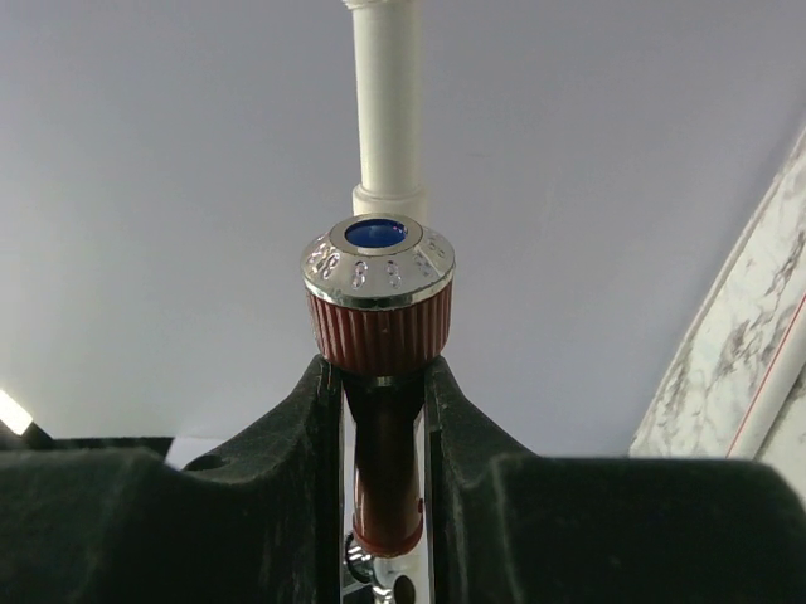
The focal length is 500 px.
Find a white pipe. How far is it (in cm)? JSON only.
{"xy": [384, 24], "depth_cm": 17.0}
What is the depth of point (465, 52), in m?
0.477
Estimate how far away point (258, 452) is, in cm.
7.9
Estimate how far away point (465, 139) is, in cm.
53.8
